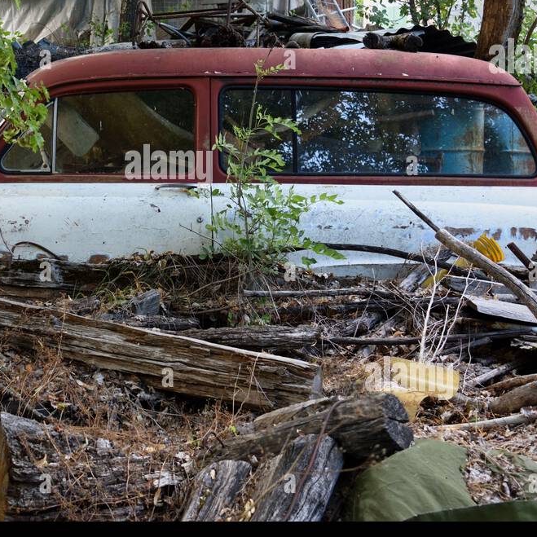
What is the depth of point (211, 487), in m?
2.92
